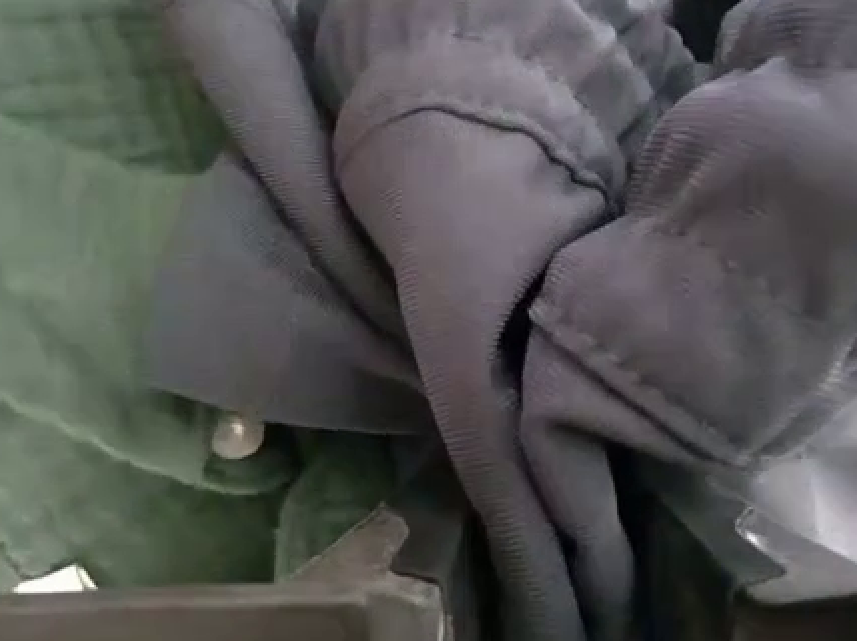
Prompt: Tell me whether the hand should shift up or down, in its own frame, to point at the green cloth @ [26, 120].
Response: Up

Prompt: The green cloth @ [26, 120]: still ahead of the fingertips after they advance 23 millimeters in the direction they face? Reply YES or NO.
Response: YES

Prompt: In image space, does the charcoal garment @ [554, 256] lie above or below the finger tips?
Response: Above

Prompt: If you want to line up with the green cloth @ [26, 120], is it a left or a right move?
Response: Left

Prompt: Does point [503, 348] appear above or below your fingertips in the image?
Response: Above

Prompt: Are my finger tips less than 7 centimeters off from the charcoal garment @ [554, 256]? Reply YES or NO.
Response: YES

